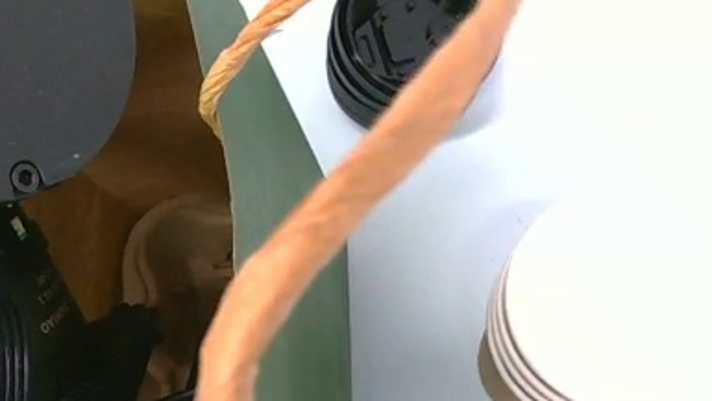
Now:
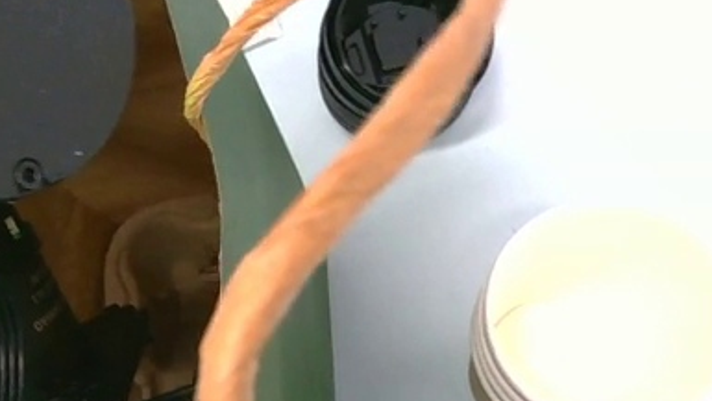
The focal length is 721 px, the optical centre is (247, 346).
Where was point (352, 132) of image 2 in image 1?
[365, 126]
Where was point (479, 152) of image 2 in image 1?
[487, 146]
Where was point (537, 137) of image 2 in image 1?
[544, 130]
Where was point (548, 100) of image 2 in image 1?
[555, 93]
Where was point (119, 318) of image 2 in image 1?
moved
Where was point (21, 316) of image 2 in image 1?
moved
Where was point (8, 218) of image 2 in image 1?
moved
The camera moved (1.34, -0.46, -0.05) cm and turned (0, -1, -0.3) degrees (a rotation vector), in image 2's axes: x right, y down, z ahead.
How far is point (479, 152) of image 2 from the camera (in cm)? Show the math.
Same point in image 1: (487, 146)
Lens distortion: small
With the camera's turn undone = (487, 146) rotated by (0, 1, 0.3) degrees = (502, 146)
Disparity in x = 502 - 479 = 23 px
Pixels from centre = 502 - 247 = 255 px
Depth = (focal length * move right - pixels from centre * move ahead) / disparity = (721 * 1.34 - 255 * (-0.05)) / 23 = (966.14 - (-12.75)) / 23 = 978.89 / 23 = 42.6 cm
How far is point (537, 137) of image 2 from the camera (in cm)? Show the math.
Same point in image 1: (544, 130)
Lens distortion: small
With the camera's turn undone = (544, 130) rotated by (0, 1, 0.3) degrees = (560, 130)
Disparity in x = 560 - 537 = 23 px
Pixels from centre = 560 - 247 = 313 px
Depth = (focal length * move right - pixels from centre * move ahead) / disparity = (721 * 1.34 - 313 * (-0.05)) / 23 = (966.14 - (-15.65)) / 23 = 981.79 / 23 = 42.7 cm
